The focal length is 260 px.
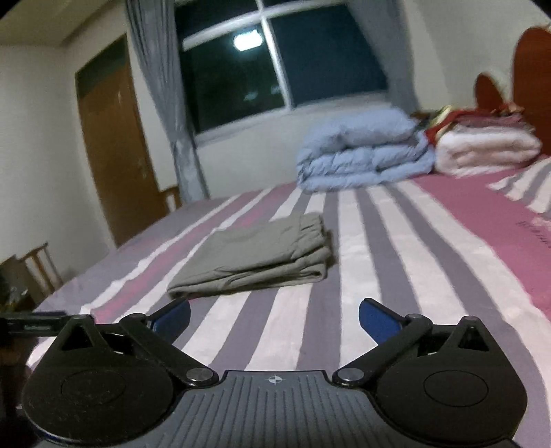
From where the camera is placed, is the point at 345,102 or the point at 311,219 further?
the point at 345,102

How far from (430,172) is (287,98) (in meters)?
1.273

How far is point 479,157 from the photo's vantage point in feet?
2.214

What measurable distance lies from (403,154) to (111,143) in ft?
7.755

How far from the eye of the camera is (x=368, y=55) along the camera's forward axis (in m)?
1.444

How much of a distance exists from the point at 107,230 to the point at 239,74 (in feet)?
6.512

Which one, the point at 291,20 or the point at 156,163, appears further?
the point at 156,163

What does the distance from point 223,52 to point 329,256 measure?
2.011 m

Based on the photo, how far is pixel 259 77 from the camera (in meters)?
1.656

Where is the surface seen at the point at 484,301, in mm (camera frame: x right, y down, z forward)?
(254, 75, 225)

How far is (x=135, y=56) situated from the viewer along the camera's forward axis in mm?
1590

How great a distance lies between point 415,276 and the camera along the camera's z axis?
1.052 feet

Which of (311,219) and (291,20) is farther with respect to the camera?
(291,20)

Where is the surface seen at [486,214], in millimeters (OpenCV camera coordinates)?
(463, -55, 414)

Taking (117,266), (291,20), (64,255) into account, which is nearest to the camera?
(117,266)

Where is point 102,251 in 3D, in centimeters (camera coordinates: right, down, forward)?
(-179.5, 12.0, 221.9)

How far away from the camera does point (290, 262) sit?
411mm

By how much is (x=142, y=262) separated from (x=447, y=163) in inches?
43.13

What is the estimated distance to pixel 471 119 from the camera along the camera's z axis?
2.110ft

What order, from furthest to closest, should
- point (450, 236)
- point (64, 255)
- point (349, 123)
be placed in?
point (64, 255), point (349, 123), point (450, 236)

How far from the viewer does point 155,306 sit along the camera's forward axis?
1.414 ft

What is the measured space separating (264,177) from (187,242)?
47.27 inches

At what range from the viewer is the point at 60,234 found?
1.732 metres
